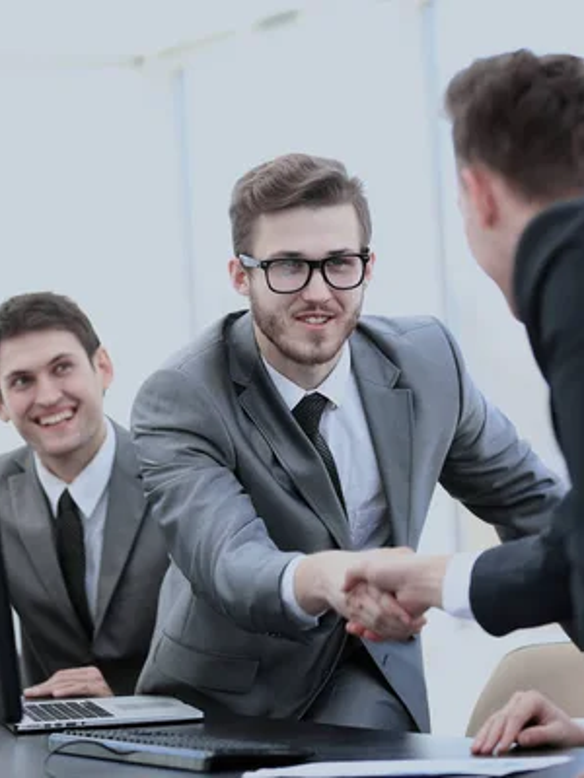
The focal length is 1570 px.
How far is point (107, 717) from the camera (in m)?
2.90
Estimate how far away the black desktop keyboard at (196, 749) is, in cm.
237.1
